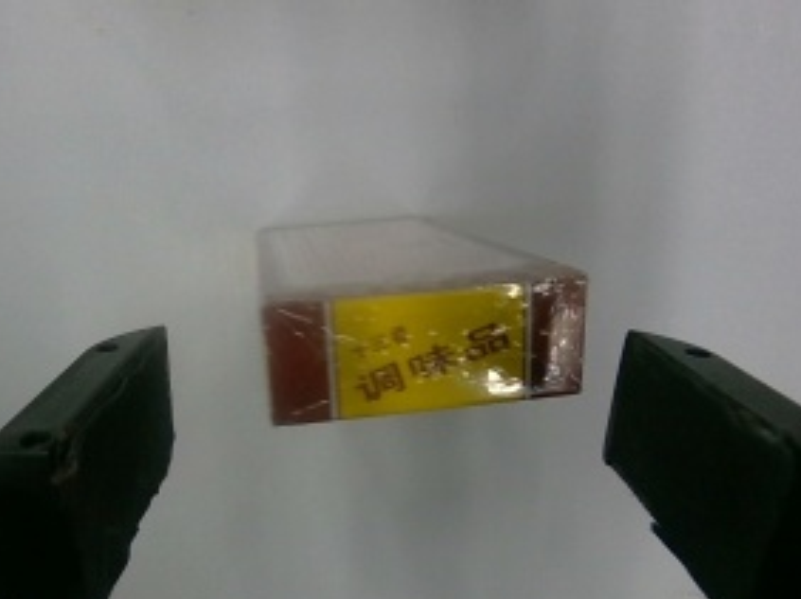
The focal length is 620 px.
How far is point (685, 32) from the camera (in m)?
0.22
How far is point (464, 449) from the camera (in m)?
0.25
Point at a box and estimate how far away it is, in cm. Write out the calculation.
Pixel: (424, 319)
Edges: (265, 327), (583, 305)
Span in pixels = √((583 − 265)² + (327 − 305)²) = 319 px
Real span ≈ 5.6 cm
Depth = focal length × real span / span in pixels = 620 × 5.6 / 319 = 10.9 cm
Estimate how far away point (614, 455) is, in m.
0.10
